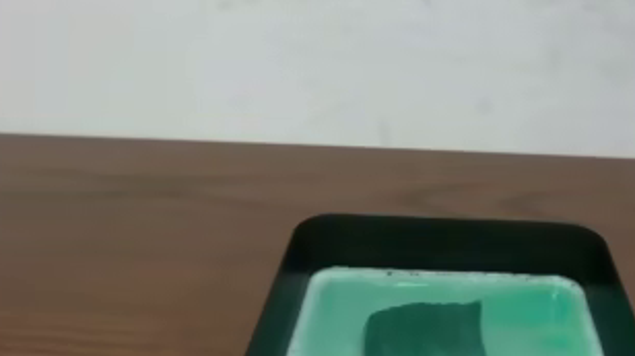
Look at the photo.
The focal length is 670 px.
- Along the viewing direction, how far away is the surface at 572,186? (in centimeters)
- approx. 53.1 cm
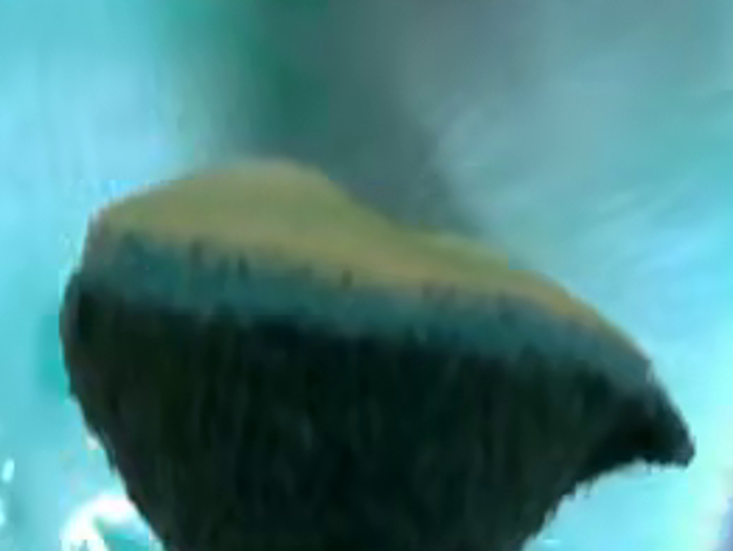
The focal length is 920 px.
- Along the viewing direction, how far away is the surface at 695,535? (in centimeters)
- approx. 17.6 cm
